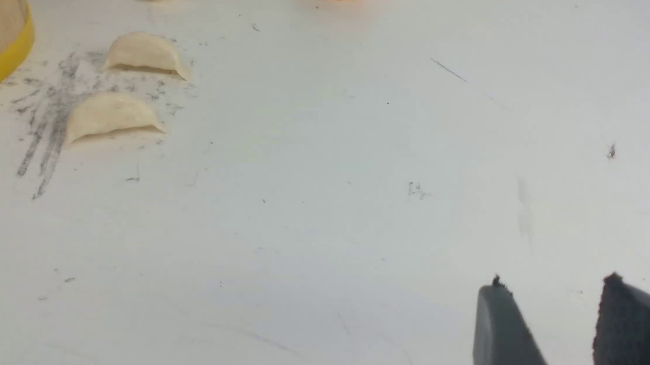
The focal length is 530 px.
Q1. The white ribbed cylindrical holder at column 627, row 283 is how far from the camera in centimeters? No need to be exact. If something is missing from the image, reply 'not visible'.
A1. not visible

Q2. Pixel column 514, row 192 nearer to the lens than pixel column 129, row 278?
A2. No

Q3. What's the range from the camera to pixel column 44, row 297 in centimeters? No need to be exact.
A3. 22

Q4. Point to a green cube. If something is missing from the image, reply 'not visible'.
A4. not visible

